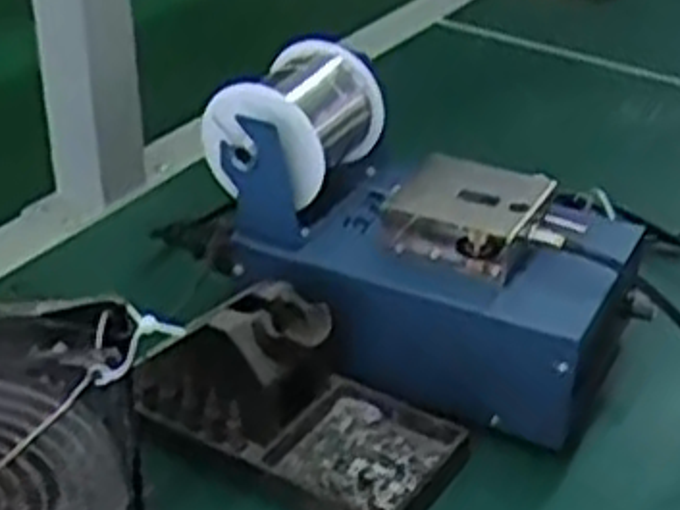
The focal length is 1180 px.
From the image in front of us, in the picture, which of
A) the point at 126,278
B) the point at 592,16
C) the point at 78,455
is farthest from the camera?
the point at 592,16

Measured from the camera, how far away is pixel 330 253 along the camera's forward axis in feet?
1.882

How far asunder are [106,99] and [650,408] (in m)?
0.362

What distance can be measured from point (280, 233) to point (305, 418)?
8.8 cm

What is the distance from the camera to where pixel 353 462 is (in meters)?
0.533

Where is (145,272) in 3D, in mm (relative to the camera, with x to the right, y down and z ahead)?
(-104, 9, 647)

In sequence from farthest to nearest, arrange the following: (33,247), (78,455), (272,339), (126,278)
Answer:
(33,247)
(126,278)
(272,339)
(78,455)

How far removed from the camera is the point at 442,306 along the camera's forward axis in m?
0.538

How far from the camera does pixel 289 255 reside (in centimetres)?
56.9

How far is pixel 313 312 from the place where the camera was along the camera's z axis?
0.528 m

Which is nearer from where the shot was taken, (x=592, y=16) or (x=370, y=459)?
(x=370, y=459)

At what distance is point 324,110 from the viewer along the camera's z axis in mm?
581

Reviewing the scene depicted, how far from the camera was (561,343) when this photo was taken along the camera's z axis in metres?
0.511

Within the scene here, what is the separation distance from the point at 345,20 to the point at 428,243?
2.659 feet

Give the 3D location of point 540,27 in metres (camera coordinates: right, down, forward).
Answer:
(0.188, -0.214, 1.100)

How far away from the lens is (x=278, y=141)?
0.553 m

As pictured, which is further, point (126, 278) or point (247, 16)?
point (247, 16)

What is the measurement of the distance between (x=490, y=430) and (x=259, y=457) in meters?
0.112

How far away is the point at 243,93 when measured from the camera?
55.4 centimetres

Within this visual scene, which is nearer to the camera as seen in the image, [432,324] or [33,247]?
[432,324]

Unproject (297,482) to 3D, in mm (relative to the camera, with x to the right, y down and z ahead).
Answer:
(-18, 99, 521)

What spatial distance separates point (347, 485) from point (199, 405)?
2.95 inches

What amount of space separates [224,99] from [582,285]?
19.0cm
